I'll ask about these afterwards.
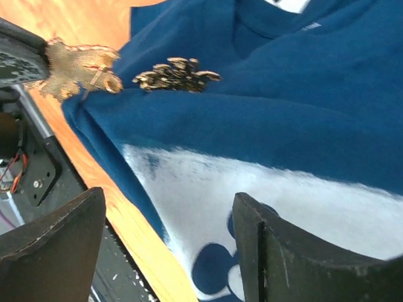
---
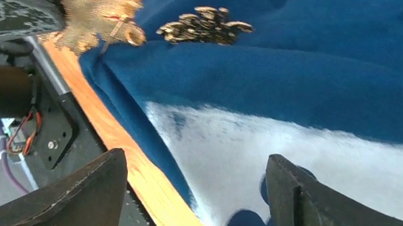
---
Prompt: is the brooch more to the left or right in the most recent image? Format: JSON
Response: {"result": "left"}

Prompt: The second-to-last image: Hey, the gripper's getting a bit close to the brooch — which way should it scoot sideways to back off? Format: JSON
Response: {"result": "right"}

